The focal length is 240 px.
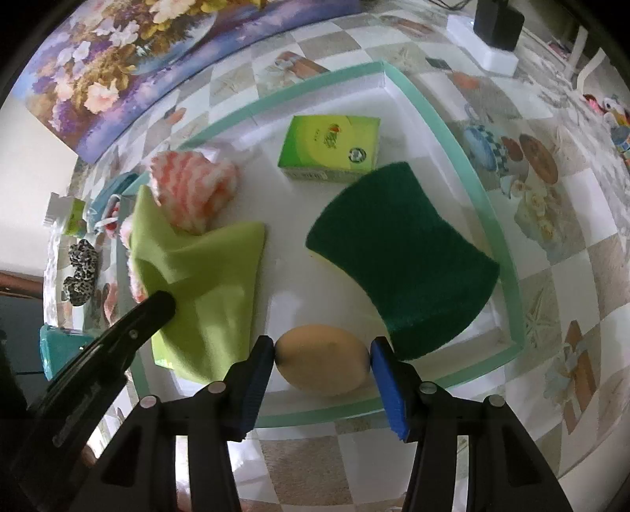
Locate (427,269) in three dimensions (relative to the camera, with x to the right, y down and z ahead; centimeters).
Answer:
(5.4, -0.4, 11.1)

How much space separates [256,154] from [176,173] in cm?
6.7

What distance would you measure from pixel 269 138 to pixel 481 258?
178 millimetres

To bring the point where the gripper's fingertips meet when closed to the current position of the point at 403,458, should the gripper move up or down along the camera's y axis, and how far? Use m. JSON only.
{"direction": "down", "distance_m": 0.086}

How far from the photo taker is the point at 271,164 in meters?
0.170

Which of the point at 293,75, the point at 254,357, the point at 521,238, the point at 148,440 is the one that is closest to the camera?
the point at 148,440

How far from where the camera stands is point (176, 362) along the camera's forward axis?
0.134m

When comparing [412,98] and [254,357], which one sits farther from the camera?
[412,98]

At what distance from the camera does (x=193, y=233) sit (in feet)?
0.516

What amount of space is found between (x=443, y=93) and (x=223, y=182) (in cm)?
20.2

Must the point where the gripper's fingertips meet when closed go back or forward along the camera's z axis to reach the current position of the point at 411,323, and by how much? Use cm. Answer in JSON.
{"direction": "back", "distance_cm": 1.8}

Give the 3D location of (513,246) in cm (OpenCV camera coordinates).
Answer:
(13.3, -2.1, 12.5)

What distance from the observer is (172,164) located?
0.156 m

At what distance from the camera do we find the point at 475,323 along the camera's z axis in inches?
4.92

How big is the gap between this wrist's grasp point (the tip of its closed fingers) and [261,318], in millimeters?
50

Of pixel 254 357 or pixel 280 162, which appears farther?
pixel 280 162

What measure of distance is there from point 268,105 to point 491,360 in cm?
24.1

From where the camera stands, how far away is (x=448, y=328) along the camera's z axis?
0.106 meters

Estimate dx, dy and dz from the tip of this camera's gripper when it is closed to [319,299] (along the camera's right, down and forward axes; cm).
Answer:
(-0.1, -2.3, 2.1)

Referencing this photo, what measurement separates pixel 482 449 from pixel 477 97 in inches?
10.03

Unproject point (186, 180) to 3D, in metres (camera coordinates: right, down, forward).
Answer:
(-0.101, -0.073, 0.152)

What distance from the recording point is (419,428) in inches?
2.39

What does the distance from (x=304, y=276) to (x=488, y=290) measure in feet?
0.361

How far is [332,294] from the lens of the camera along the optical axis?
0.148 meters

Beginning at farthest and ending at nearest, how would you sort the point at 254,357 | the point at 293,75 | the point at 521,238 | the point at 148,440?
the point at 293,75
the point at 521,238
the point at 254,357
the point at 148,440

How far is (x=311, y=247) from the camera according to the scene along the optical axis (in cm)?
12.8
